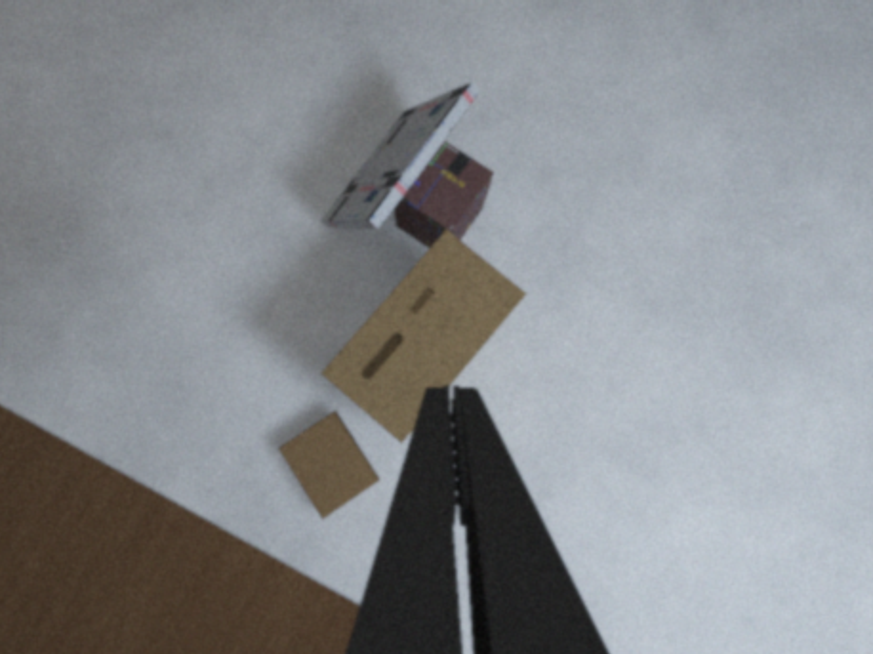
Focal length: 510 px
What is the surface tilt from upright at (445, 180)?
90 deg

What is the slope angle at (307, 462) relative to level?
0 deg

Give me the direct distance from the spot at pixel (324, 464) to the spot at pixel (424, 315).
122 millimeters

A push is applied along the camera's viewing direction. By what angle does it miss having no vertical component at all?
80 deg

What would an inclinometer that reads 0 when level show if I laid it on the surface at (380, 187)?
55 deg

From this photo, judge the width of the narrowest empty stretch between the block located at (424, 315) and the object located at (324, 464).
16 millimeters

